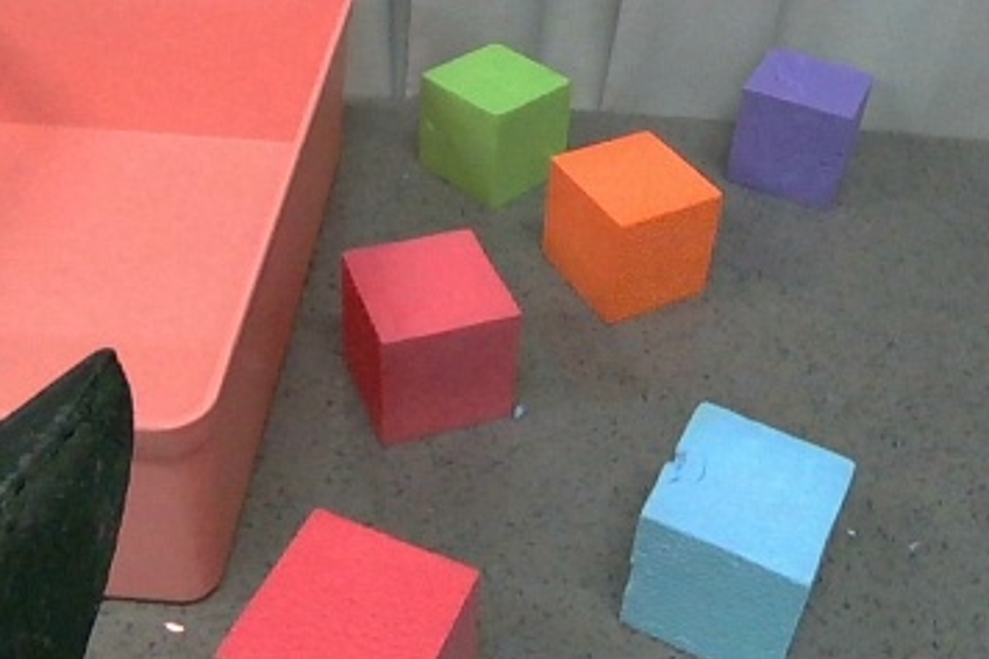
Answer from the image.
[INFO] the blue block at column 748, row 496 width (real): 5.7 centimeters
